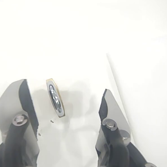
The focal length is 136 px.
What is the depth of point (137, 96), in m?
0.192
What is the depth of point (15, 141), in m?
0.073
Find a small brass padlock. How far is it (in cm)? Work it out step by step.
Position in the image: (55, 97)
Edge pixels: (49, 78), (61, 117)
Span in pixels = √((61 - 49)² + (117 - 78)²) = 41 px
True span ≈ 4.0 cm
Distance = focal length · true span / span in pixels = 136 · 4.0 / 41 = 13.3 cm
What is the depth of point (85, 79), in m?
0.186
